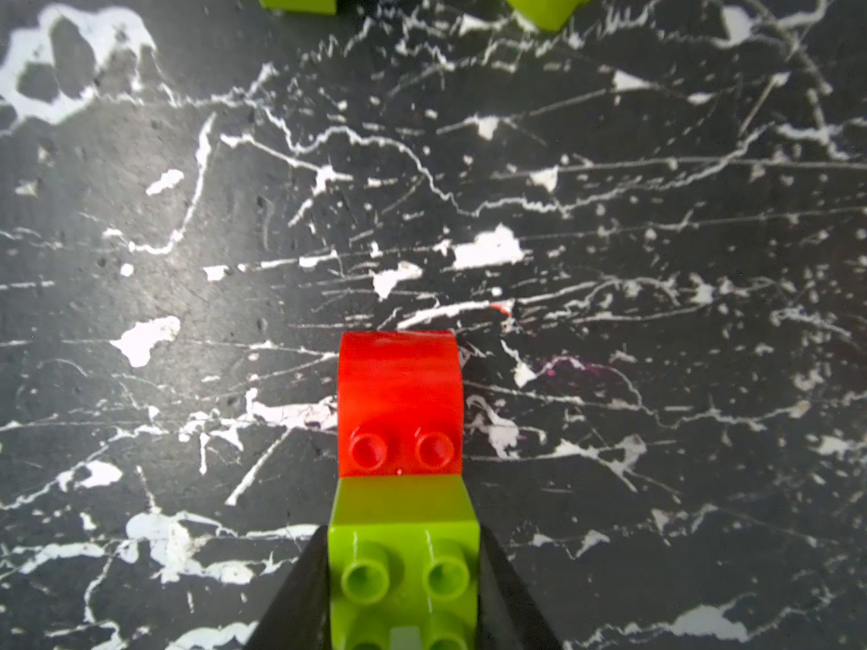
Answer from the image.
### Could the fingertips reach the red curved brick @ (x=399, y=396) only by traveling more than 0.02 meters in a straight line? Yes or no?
Yes

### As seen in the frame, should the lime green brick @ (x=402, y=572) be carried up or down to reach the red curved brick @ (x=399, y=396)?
Up

